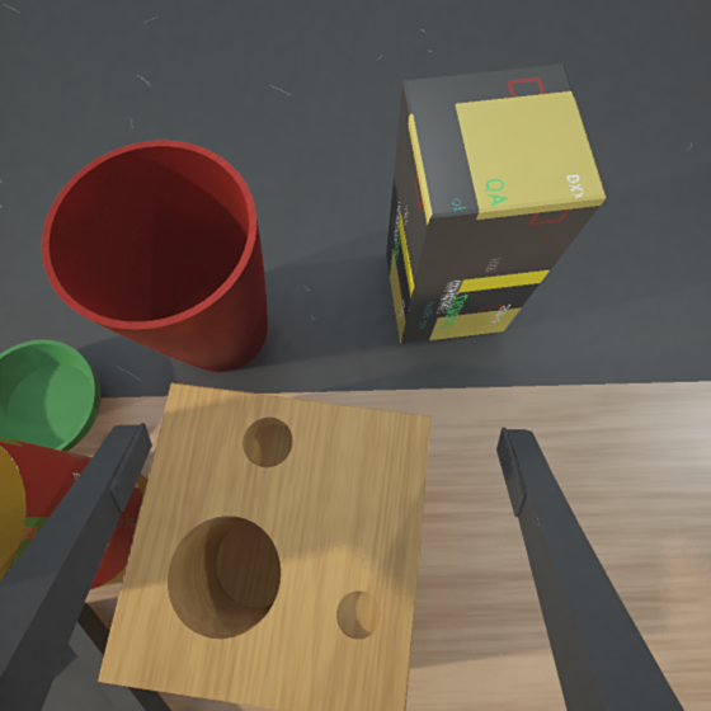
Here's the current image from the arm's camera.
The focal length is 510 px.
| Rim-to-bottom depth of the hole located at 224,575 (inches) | 2.1 |
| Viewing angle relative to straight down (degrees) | 17 |
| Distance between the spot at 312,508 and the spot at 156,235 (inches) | 4.7 |
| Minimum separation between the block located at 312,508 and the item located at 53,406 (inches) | 1.8 |
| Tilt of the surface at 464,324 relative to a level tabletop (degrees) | 90 |
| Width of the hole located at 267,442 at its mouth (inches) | 0.6 |
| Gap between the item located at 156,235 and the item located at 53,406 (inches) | 1.2 |
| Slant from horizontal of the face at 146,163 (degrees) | 85 |
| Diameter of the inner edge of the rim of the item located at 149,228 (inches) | 2.4 |
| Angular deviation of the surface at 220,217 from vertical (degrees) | 7 |
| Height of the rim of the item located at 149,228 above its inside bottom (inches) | 3.0 |
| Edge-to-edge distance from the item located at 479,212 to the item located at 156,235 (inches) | 1.9 |
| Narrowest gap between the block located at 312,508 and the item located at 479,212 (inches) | 1.7 |
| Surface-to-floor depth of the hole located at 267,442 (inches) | 0.6 |
